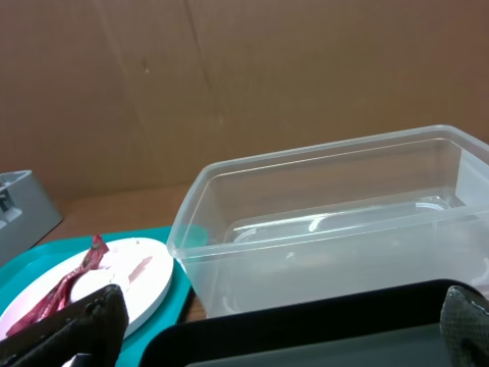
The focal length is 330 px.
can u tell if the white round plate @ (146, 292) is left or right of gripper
left

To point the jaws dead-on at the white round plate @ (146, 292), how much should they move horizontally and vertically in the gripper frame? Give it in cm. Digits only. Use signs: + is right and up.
[-15.2, -19.0]

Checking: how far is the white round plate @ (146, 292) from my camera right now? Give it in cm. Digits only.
36.3

